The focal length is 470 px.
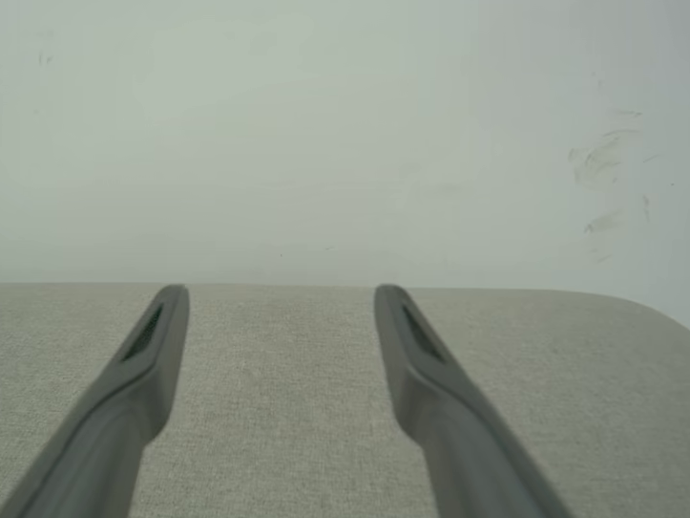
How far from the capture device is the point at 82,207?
66.1 centimetres

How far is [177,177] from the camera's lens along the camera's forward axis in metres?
0.651

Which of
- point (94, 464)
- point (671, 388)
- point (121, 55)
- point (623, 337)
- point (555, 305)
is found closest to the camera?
point (94, 464)

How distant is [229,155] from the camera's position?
0.644m

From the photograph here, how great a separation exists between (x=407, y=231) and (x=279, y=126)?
235 mm

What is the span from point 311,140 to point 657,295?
1.828ft

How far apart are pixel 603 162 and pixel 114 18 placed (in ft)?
2.206

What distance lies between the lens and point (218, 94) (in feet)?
2.014

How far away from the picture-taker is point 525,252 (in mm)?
714

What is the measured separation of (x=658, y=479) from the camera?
0.297 m

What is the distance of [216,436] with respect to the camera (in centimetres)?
29.0

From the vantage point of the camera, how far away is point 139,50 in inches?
23.17

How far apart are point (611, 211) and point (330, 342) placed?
0.496m

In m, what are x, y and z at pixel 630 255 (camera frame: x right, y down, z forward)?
(0.402, -0.004, 0.721)

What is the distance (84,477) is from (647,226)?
0.792 m

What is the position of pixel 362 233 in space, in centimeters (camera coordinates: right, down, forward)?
(2.3, -3.7, 69.4)

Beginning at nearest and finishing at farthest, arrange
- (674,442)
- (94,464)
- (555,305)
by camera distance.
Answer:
(94,464)
(674,442)
(555,305)

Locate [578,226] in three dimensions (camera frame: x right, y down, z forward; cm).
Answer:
(32.2, -4.4, 70.2)

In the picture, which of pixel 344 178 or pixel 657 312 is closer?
pixel 657 312

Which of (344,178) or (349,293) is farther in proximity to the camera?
(344,178)

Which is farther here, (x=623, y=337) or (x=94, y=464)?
(x=623, y=337)

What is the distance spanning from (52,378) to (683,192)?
79.1cm

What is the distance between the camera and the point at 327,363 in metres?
0.370
